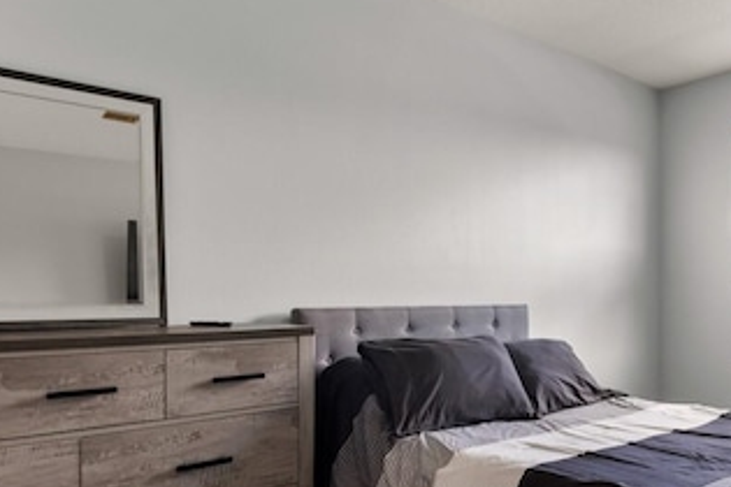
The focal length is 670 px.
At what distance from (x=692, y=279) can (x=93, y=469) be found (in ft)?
13.0

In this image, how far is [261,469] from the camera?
2.35m

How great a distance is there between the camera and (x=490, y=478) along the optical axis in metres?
1.90

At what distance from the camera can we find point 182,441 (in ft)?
7.26

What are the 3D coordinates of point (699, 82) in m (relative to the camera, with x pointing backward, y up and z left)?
(-4.56, 1.14, -2.37)

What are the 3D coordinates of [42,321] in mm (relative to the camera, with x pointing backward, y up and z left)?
(-2427, -277, 1059)

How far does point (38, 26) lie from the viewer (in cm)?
256

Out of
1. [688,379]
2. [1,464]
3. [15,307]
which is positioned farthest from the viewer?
[688,379]

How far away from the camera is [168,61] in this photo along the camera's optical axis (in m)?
2.79

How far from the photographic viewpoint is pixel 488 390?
8.61 feet

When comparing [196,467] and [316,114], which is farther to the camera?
[316,114]

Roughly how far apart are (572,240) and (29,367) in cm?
314

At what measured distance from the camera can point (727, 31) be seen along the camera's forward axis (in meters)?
3.71

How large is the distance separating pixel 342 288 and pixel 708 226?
2.82m

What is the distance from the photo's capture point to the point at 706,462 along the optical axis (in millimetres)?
1821

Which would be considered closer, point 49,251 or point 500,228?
point 49,251

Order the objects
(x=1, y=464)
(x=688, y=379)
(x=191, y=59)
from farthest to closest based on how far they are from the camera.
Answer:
(x=688, y=379) > (x=191, y=59) > (x=1, y=464)

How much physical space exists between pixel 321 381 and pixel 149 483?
81 cm

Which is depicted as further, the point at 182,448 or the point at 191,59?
the point at 191,59

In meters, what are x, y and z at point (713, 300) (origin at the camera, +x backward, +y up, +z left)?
(-4.34, -0.39, -2.43)

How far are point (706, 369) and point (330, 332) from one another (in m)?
2.90

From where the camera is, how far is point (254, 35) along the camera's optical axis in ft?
9.87

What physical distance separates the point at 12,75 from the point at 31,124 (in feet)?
0.51
